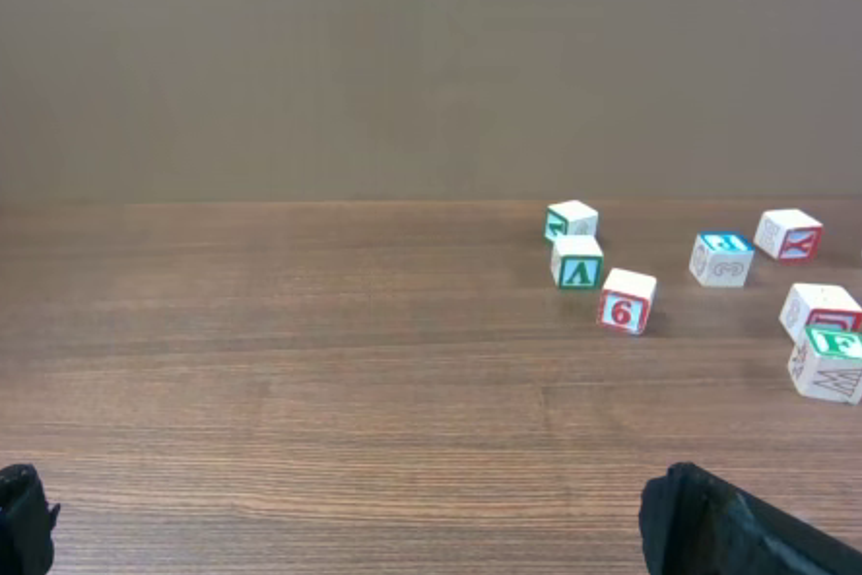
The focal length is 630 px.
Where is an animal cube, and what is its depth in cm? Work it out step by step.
Location: (831, 364)
Endpoints: (828, 398), (837, 331)
Apparent span = sqrt((837 - 828)^2 + (398 - 331)^2) = 68 px
True span ≈ 3.9 cm
Distance = focal length * true span / apparent span = 630 * 3.9 / 68 = 36.1 cm
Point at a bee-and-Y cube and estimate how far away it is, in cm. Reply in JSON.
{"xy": [818, 305], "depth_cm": 38.7}
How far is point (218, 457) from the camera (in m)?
0.332
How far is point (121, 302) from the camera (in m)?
0.470
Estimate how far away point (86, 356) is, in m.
0.413
